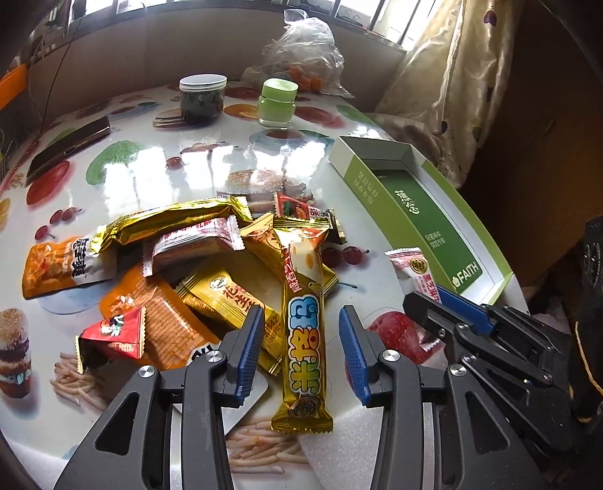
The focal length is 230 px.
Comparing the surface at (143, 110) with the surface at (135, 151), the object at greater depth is the surface at (143, 110).
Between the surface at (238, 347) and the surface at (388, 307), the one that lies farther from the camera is the surface at (388, 307).
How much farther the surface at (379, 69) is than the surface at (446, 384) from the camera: 48 cm.
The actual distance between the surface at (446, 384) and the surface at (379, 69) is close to 83 cm.
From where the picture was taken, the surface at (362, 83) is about 57 cm away.
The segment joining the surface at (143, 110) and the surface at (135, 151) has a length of 15 cm.
